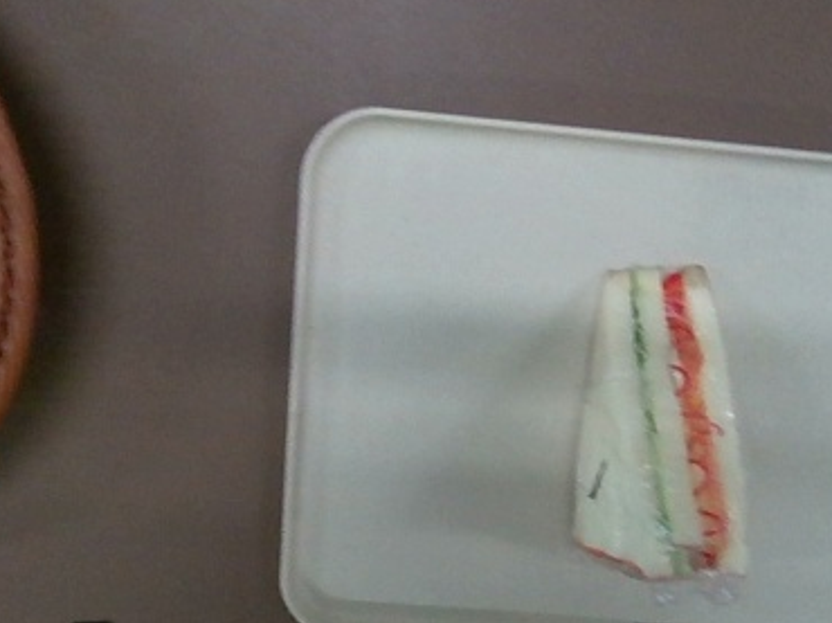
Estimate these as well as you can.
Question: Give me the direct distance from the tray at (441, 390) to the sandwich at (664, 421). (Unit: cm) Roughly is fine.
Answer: Somewhere around 11 centimetres.

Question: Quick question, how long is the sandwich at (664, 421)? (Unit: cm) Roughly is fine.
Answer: Best guess, 14 centimetres.

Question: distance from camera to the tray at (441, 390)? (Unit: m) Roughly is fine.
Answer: Looks like 0.43 metres.

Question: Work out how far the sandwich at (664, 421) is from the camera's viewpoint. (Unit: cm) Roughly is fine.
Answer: The sandwich at (664, 421) sits about 38 centimetres away.

